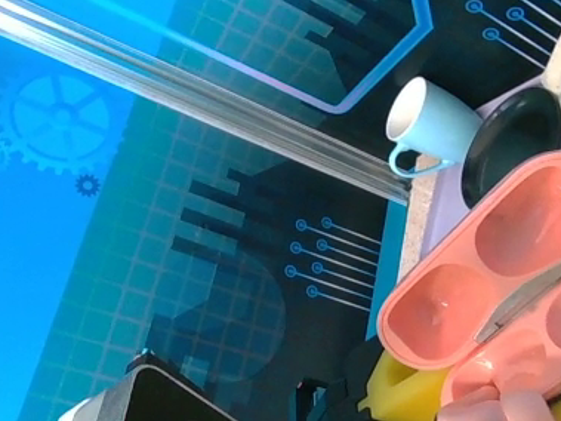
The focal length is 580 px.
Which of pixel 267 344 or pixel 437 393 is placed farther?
pixel 267 344

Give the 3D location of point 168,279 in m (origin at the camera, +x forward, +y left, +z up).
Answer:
(0.761, 0.146, -0.091)

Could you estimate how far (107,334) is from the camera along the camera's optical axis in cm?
71.1

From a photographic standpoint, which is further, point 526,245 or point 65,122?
point 65,122

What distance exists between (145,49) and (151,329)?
375mm

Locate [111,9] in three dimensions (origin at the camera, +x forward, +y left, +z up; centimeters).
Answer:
(75.6, 21.0, 25.0)

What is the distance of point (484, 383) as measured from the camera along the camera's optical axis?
0.120m

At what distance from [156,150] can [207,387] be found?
327 millimetres

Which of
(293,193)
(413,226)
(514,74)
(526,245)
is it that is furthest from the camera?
(293,193)

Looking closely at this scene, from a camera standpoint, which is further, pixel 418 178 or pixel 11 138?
pixel 418 178

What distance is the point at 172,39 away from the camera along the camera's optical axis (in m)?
0.779

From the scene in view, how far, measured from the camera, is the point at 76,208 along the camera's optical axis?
2.451 feet

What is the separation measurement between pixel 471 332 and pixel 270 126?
2.487 feet

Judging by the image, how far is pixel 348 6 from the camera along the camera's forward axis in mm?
656

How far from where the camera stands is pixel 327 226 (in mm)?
879

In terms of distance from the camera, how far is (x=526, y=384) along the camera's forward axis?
11.0 cm

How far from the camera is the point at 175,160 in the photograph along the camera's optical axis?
2.683ft

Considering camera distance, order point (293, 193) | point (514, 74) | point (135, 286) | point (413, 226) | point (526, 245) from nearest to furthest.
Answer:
point (526, 245)
point (514, 74)
point (135, 286)
point (413, 226)
point (293, 193)

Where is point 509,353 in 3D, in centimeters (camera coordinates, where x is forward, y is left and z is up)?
(11.6, -4.8, -3.0)

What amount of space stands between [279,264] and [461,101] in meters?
0.329

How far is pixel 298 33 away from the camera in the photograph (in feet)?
2.338

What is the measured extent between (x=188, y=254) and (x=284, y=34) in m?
0.306

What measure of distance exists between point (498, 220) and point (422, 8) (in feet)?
1.870
